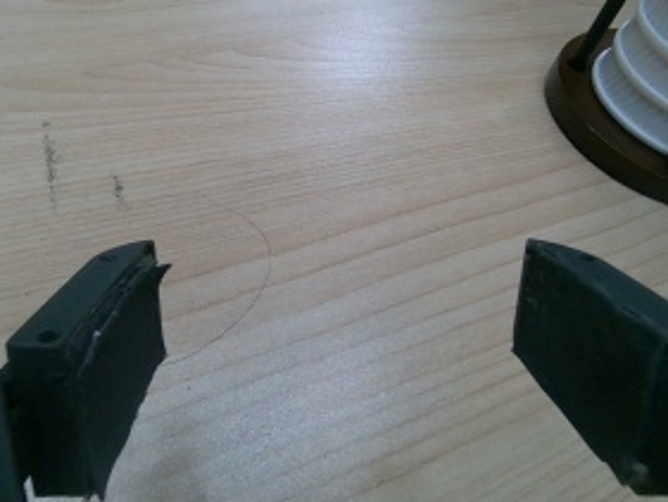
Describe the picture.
Two dark gripper fingers are open above a light wood-grain surface, with a white ridged object on a round dark brown base at the upper right.
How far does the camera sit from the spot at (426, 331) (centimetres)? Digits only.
16
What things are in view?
Two dark gripper fingers, a wooden surface, a white ridged object on a dark brown base
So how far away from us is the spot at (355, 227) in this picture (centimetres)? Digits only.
18
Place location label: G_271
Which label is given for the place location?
The place location label is G_271.
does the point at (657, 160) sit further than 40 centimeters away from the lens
No
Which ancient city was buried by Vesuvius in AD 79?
Pompeii was buried by the eruption of Mount Vesuvius in AD 79.
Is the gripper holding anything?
No, it's empty.
